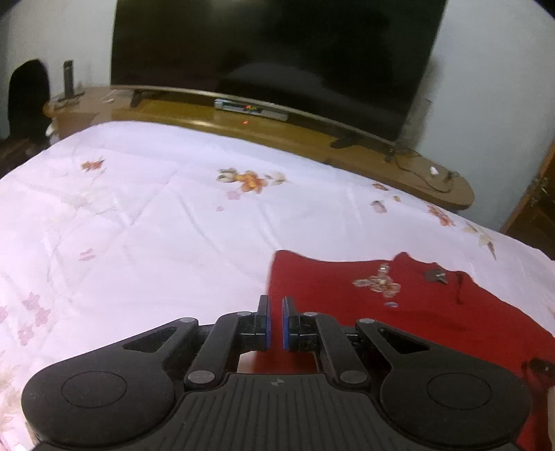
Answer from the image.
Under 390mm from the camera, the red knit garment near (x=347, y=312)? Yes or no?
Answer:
Yes.
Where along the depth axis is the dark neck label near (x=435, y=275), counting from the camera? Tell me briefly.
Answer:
About 310mm from the camera.
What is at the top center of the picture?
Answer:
A large dark TV
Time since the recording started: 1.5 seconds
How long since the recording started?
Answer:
1.5 seconds
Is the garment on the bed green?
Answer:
No, the garment is red.
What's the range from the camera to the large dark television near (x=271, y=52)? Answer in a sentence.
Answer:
It's about 692mm away.
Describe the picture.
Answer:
A black gripper reaches toward a red garment lying on a white floral sheet, with a large dark TV on a wooden stand behind it.
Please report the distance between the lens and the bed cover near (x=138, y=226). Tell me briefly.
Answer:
Estimated at 260mm.
